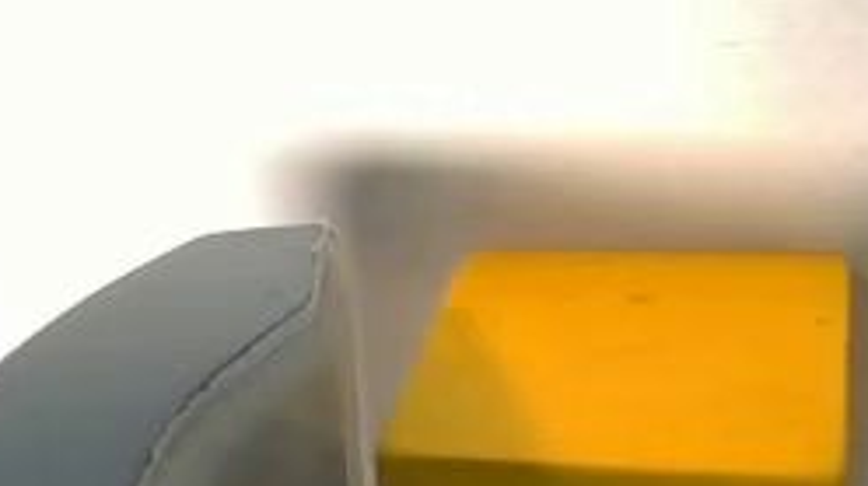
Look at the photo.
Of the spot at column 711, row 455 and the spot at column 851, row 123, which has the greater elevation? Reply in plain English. The spot at column 711, row 455 is higher.
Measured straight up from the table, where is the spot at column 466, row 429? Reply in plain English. It's 38 millimetres up.
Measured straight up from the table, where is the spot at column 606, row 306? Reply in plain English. It's 15 millimetres up.
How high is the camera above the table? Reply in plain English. The camera is at 133 millimetres.
